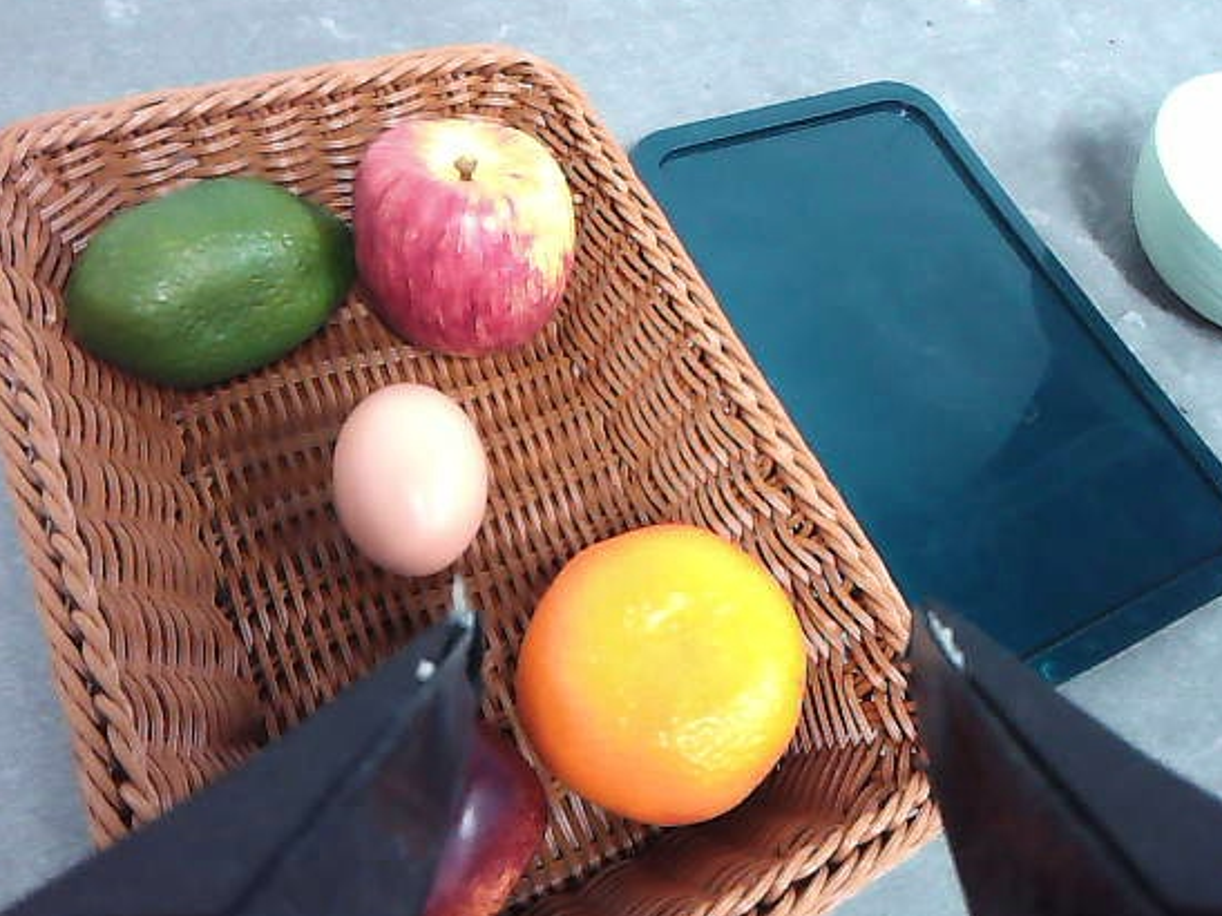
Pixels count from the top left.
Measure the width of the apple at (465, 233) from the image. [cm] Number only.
6.7
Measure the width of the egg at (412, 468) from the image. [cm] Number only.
4.3
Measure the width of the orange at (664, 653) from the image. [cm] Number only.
7.3
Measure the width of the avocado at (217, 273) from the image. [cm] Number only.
5.6
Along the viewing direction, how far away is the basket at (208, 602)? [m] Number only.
0.289
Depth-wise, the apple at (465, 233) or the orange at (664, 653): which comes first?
orange
